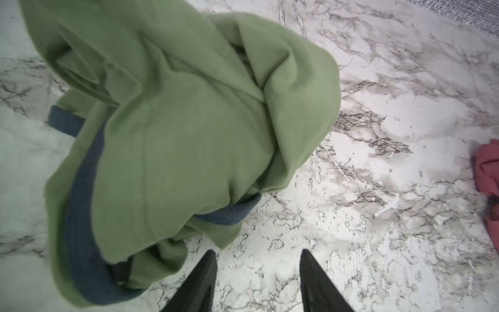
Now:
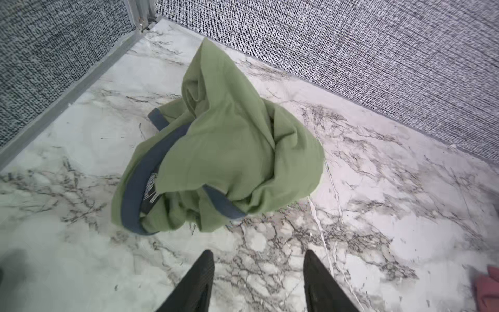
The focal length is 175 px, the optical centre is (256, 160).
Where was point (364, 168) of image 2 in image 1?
[355, 47]
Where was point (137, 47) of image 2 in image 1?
out of view
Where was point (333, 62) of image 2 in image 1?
out of view
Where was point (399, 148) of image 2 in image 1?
[399, 26]
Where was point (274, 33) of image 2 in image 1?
out of view
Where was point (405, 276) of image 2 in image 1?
[397, 151]
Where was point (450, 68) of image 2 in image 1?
out of view
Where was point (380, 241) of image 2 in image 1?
[371, 119]
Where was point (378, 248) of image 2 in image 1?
[368, 126]
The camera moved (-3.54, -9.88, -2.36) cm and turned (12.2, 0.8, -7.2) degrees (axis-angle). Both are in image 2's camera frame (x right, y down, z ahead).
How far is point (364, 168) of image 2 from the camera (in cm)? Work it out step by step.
Same point in image 1: (355, 47)
Lens distortion: small, but non-square pixels can throw off triangulation
Estimated depth ≈ 33.0 cm
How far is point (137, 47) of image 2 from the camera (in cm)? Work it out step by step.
Same point in image 1: out of view, so can't triangulate
Estimated depth ≈ 30.5 cm
